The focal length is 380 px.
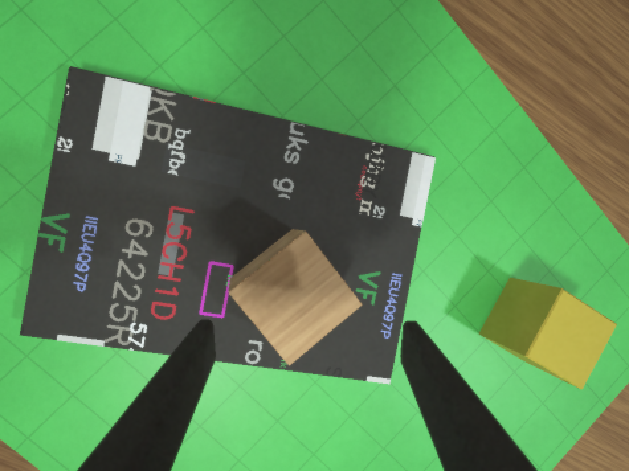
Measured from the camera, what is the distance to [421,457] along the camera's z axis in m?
0.249

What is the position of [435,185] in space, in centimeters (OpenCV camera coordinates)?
(7.7, -3.1, 24.4)

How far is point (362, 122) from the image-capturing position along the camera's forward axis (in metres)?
0.233

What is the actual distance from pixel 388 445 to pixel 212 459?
111 millimetres

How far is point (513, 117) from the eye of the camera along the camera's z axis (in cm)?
25.3

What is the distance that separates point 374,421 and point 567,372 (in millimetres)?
115

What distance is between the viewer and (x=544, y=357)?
21.4 centimetres

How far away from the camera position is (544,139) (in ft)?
0.846

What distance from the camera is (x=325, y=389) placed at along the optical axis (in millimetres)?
235

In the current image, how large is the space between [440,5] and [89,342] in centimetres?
28.3

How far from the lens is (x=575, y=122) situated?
0.868ft

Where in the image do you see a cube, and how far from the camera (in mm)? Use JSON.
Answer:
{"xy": [293, 294], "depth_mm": 168}

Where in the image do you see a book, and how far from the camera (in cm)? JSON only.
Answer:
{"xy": [205, 214], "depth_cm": 20.2}

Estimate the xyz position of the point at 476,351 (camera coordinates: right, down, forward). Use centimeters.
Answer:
(10.8, 7.7, 25.4)

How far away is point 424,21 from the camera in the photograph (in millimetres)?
238
